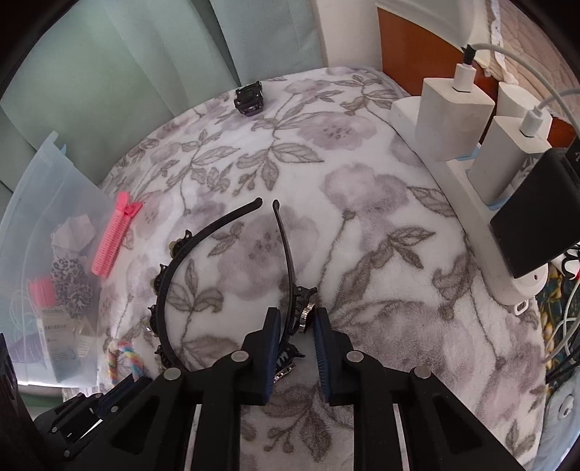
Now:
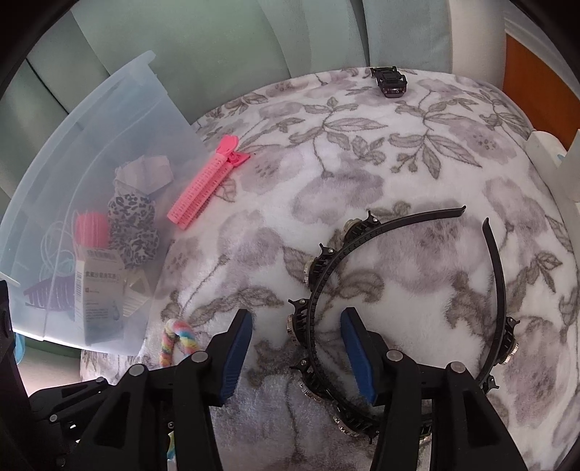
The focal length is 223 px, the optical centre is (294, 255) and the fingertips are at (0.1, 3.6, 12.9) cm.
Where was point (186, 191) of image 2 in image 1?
[100, 247]
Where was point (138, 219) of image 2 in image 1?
[72, 277]
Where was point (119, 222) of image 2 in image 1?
[60, 282]
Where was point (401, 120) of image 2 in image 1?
[253, 137]
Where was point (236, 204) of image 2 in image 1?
[133, 250]
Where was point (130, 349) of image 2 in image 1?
[90, 380]
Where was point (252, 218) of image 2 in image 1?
[143, 260]
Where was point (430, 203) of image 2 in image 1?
[261, 216]
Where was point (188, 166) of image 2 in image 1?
[104, 220]
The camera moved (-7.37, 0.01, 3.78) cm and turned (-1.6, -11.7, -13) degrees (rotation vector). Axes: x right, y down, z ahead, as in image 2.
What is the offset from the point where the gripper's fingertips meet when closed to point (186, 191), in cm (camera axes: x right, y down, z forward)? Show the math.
In image 1: (100, 247)
Lens distortion: too large to triangulate
Depth by eye ≈ 19.2 cm
Right of the camera ≈ -10.5 cm
Down from the camera ≈ -6.2 cm
From the fingertips = (right, down, depth) - fingertips = (-10.5, -6.2, 19.2) - (0.1, 3.6, 12.9) = (-10.6, -9.8, 6.3) cm
Would the fingertips close on that exact spot? no
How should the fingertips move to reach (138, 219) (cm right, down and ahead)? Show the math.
In image 1: (72, 277)
Lens distortion: too large to triangulate
Depth by eye ≈ 16.7 cm
Right of the camera ≈ -14.4 cm
Down from the camera ≈ -3.3 cm
From the fingertips = (right, down, depth) - fingertips = (-14.4, -3.3, 16.7) - (0.1, 3.6, 12.9) = (-14.5, -6.9, 3.8) cm
Would the fingertips close on that exact spot? no
